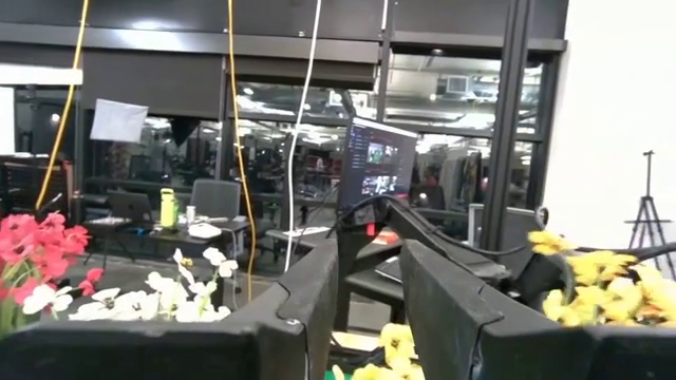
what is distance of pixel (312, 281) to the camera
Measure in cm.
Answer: 7 centimetres
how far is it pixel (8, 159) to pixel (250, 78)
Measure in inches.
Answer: 80 inches
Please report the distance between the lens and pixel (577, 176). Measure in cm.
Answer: 291 centimetres
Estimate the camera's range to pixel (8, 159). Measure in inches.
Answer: 82 inches
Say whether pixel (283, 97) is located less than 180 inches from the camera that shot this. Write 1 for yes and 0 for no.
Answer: 1
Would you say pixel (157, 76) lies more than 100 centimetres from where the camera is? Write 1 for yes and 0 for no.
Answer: 1
